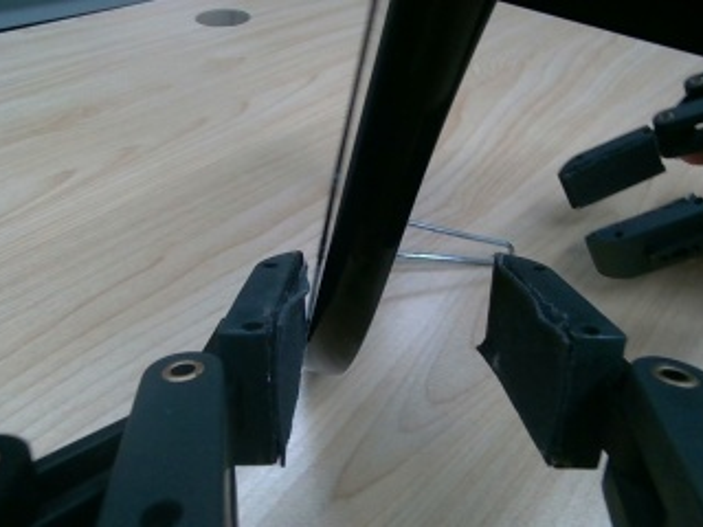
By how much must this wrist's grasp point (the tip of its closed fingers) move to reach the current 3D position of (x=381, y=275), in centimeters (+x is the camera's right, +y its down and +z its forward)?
(-0.4, -0.5, -1.6)

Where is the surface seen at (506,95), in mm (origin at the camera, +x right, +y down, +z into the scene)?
(111, -121, 341)

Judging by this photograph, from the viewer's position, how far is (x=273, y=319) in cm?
7.7

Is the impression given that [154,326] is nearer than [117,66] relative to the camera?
Yes

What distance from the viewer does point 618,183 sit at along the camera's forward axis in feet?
0.710

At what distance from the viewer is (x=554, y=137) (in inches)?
11.85

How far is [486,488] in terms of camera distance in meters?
0.146

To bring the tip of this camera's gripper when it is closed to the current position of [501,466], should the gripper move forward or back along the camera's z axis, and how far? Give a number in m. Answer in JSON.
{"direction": "forward", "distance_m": 0.037}

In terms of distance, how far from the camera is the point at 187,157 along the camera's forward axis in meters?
0.270

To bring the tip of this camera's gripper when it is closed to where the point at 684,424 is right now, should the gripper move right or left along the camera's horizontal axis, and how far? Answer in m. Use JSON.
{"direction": "right", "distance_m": 0.031}

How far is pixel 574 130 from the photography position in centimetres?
30.8

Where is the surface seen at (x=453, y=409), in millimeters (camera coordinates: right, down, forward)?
(35, 50, 164)

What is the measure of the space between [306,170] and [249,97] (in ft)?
0.314

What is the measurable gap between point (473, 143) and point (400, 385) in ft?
0.584

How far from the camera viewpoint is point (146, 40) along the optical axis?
39.1 cm

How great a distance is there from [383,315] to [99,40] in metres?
0.359

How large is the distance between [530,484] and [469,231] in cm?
12.0

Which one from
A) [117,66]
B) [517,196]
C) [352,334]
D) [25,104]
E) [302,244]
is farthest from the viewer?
[117,66]

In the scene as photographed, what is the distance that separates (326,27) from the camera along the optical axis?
429mm

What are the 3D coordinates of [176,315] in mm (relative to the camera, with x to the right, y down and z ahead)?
(-69, 21, 189)

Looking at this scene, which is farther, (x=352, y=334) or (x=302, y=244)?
(x=302, y=244)

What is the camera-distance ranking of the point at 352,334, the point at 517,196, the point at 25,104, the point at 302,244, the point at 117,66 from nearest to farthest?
the point at 352,334
the point at 302,244
the point at 517,196
the point at 25,104
the point at 117,66

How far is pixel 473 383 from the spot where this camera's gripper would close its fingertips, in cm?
7.6

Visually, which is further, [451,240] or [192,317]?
[451,240]

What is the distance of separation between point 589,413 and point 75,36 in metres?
0.467

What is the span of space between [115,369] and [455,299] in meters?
0.134

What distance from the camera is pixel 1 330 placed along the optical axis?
0.181 m
